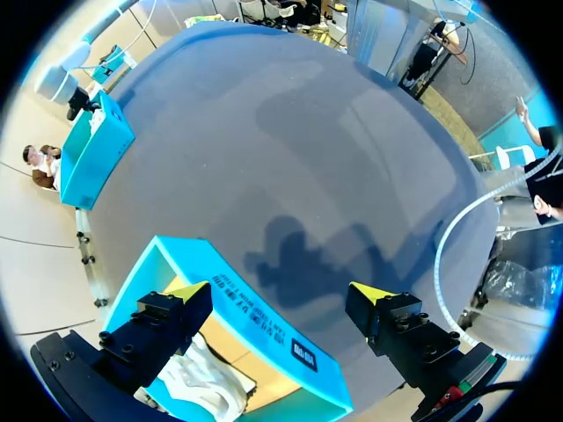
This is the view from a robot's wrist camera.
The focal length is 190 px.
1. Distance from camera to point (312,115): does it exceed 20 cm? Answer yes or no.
Yes.
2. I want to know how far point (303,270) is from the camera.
Close to 31.2 cm.
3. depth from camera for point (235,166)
35.1 cm from the camera.
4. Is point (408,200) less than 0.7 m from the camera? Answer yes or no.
Yes.
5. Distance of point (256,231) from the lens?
32.8 cm from the camera.
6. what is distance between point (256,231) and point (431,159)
The distance is about 44.0 cm.
